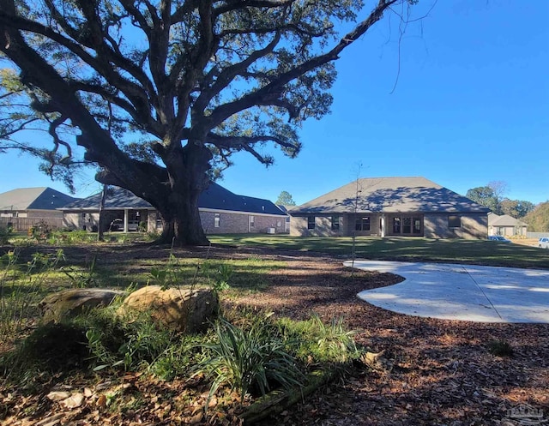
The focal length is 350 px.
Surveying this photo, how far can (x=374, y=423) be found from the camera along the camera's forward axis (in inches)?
86.7

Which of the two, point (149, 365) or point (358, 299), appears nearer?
point (149, 365)

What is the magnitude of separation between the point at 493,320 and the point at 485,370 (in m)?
2.01

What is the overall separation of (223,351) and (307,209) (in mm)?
29255

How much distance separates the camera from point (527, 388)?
271cm

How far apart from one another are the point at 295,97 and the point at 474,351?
1620 centimetres

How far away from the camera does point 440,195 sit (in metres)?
29.0

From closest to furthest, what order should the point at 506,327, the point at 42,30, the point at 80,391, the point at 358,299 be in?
the point at 80,391, the point at 506,327, the point at 358,299, the point at 42,30

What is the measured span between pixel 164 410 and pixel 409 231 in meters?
30.8

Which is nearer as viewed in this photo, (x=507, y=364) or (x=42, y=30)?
(x=507, y=364)

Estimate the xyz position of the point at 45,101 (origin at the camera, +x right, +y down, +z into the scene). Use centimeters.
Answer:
(-998, -485, 1500)

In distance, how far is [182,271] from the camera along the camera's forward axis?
7.98m

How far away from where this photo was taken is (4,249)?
12.1 meters

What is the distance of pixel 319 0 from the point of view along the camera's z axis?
43.2 ft

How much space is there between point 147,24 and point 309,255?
11.0m

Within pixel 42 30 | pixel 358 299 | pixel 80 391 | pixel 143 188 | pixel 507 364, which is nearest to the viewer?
pixel 80 391

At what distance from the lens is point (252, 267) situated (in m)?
9.53

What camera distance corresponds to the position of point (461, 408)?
7.91ft

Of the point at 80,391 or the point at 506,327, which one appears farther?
the point at 506,327

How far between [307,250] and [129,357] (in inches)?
558

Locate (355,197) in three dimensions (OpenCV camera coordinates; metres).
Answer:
(7.41, -1.41, 31.52)

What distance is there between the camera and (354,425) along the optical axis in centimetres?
216

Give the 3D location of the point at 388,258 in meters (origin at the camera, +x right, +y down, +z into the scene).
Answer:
(4.31, 1.72, 13.08)
